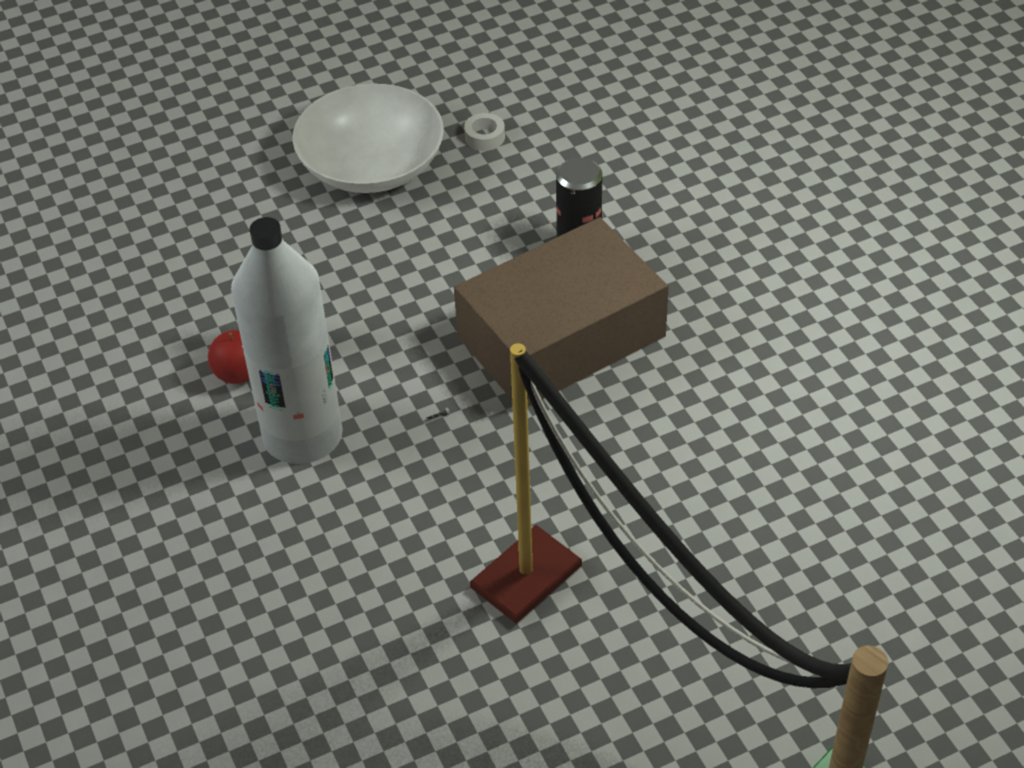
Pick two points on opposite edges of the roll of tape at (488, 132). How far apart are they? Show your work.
Actual size ≈ 4.9 cm
Edge pixels: (465, 132), (504, 132)
Size in the image = 504 - 465 = 39 px
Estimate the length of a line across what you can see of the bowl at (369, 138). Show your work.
Actual size ≈ 18.4 cm
Edge pixels: (293, 138), (441, 138)
Size in the image = 441 - 293 = 148 px
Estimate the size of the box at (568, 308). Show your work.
Actual size ≈ 22.0 cm
Edge pixels: (473, 354), (651, 269)
Size in the image = √((651 - 473)² + (354 - 269)²) = 197 px
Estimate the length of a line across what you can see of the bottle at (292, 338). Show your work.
Actual size ≈ 8.6 cm
Edge pixels: (243, 347), (327, 333)
Size in the image = √((327 - 243)² + (347 - 333)²) = 85 px
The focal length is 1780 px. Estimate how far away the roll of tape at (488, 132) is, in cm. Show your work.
Distance from the camera = focal length · actual size / size in the image = 1780 · 4.9 / 39 = 223.6 cm
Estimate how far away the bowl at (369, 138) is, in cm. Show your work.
Distance from the camera = focal length · actual size / size in the image = 1780 · 18.4 / 148 = 221.3 cm
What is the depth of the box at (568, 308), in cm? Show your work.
Distance from the camera = focal length · actual size / size in the image = 1780 · 22.0 / 197 = 198.8 cm
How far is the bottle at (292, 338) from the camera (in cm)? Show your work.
Distance from the camera = focal length · actual size / size in the image = 1780 · 8.6 / 85 = 180.1 cm
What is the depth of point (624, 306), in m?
1.948
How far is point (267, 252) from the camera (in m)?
1.721
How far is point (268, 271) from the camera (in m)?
1.731
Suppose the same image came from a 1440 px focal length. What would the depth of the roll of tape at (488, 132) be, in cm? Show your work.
Distance from the camera = focal length · actual size / size in the image = 1440 · 4.9 / 39 = 180.9 cm
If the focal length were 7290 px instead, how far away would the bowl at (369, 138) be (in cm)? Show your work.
Distance from the camera = focal length · actual size / size in the image = 7290 · 18.4 / 148 = 906.3 cm
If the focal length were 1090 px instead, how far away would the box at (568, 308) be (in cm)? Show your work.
Distance from the camera = focal length · actual size / size in the image = 1090 · 22.0 / 197 = 121.7 cm
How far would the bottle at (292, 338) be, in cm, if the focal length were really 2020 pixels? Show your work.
Distance from the camera = focal length · actual size / size in the image = 2020 · 8.6 / 85 = 204.4 cm
